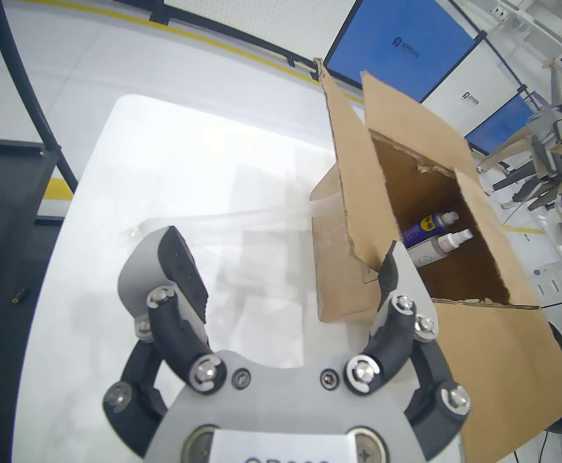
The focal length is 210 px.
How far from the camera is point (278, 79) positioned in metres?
1.84

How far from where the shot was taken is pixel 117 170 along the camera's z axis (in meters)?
0.28

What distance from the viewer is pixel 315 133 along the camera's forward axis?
5.485 ft

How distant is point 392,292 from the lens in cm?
9.0

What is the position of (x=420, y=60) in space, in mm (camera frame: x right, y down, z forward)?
(1462, -1866, 2128)

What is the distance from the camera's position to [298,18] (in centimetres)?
170.7

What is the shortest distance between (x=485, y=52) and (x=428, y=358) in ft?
12.00

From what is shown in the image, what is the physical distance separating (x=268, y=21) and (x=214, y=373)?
8.143ft

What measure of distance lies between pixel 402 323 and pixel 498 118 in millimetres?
4577

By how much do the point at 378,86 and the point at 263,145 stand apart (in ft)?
0.75

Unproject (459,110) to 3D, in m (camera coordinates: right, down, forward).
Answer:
(2.459, -1.720, 2.786)

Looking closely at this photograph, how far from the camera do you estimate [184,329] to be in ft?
0.24

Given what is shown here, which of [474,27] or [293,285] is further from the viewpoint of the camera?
[474,27]

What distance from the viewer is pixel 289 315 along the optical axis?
0.29 metres

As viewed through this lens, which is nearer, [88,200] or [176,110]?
[88,200]

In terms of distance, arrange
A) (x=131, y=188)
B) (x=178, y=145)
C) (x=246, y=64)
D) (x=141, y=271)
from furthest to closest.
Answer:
(x=246, y=64) → (x=178, y=145) → (x=131, y=188) → (x=141, y=271)

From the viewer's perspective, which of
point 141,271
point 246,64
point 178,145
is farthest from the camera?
point 246,64

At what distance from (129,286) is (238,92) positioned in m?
1.82

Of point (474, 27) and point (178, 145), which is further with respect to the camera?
point (474, 27)

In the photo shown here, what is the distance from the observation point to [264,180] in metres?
0.39

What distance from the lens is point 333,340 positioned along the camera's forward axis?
30.0 cm

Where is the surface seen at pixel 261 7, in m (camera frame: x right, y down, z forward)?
(-0.200, -1.856, 1.606)

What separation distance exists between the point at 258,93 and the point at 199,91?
0.47 m
